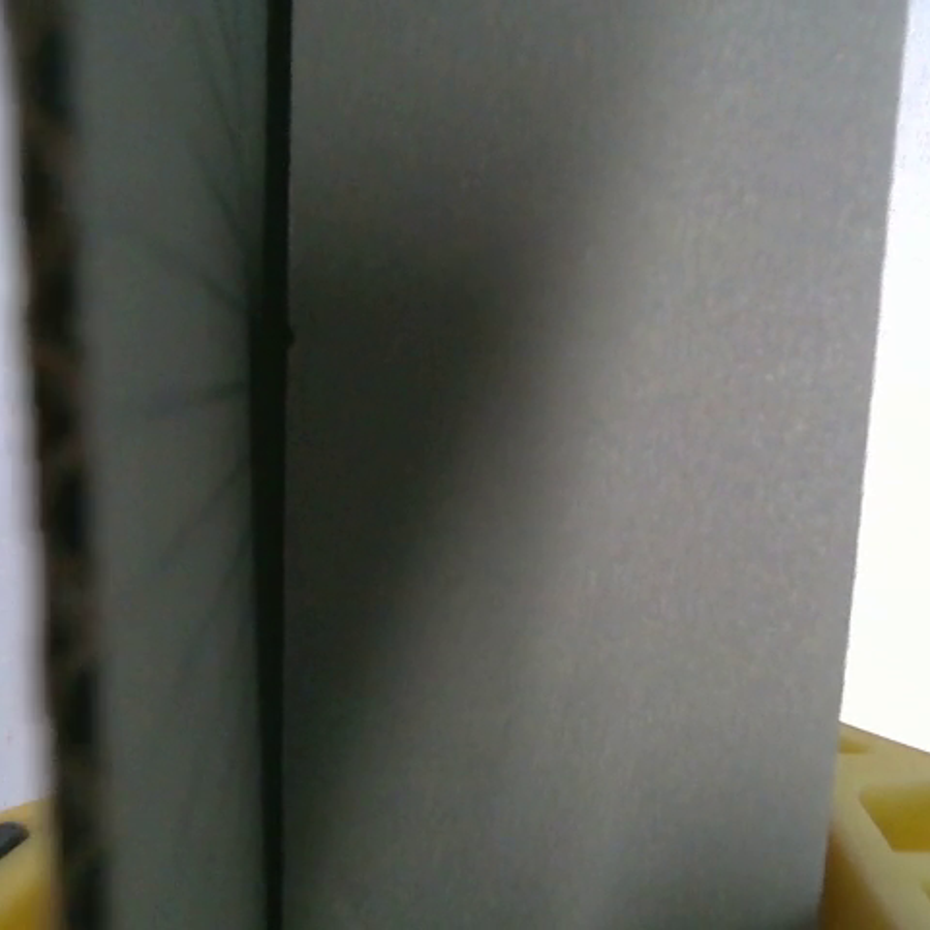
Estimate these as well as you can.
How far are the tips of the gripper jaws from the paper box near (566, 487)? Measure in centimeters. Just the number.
4.7
